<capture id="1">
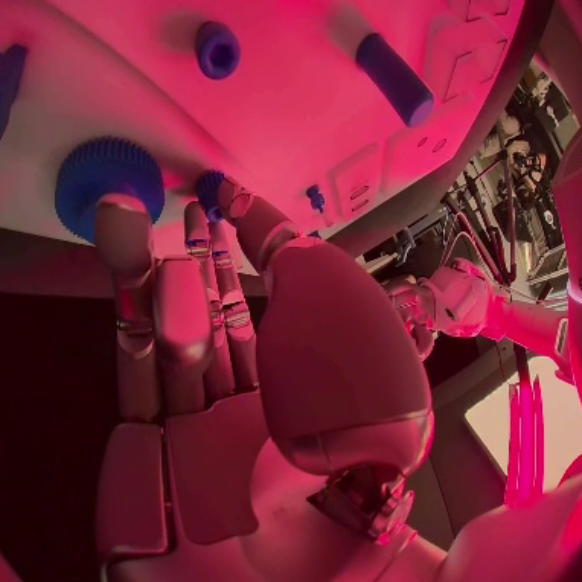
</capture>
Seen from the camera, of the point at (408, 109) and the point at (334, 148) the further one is the point at (334, 148).
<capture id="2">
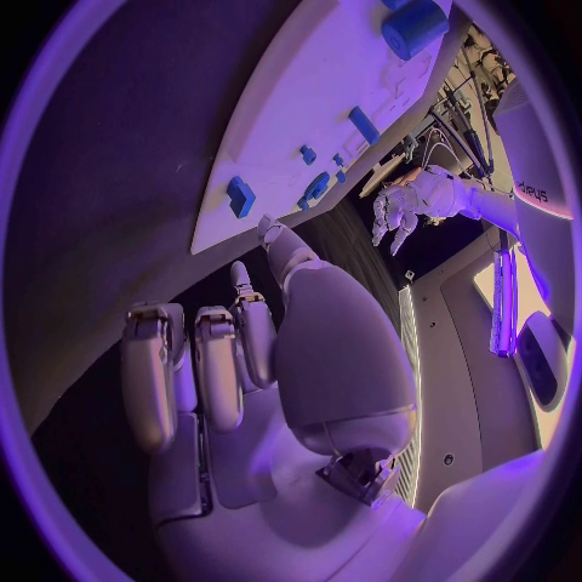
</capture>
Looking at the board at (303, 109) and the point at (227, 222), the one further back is the point at (227, 222).
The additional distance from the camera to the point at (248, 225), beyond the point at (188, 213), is 0.124 meters.
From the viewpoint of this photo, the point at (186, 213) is 0.125 meters away.
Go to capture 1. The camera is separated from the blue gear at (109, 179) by 0.063 meters.
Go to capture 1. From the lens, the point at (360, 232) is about 0.416 meters away.
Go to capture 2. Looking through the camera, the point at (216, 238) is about 0.203 meters away.
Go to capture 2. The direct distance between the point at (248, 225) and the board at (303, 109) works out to 0.176 meters.
